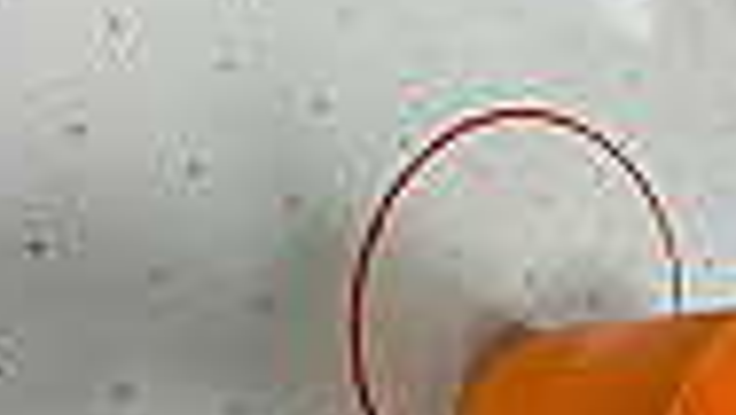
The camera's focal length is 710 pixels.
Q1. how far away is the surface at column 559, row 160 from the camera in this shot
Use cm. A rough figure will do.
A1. Around 21 cm.

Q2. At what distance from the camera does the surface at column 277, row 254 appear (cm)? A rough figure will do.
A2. Estimated at 17 cm.

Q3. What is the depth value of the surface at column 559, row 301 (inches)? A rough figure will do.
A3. Its depth is about 8 in.

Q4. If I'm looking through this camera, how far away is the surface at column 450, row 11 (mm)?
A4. It's roughly 200 mm from the lens.

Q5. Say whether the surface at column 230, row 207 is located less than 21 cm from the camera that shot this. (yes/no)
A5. Yes.

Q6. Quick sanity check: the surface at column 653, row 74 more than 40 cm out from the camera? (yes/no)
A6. No.

